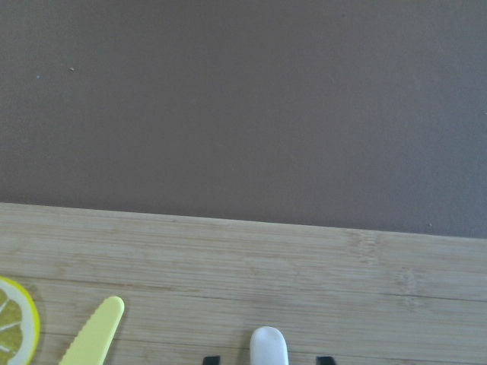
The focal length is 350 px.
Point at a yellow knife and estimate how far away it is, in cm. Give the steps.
Position in the image: (88, 349)
Edge pixels: (83, 327), (110, 343)
Span in pixels = sqrt((110 - 83)^2 + (343 - 327)^2) = 31 px
True span: about 1.5 cm
Depth = focal length * true span / span in pixels = 350 * 1.5 / 31 = 16.9 cm
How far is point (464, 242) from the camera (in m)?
0.197
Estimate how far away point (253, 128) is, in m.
0.229
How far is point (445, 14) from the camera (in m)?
0.271
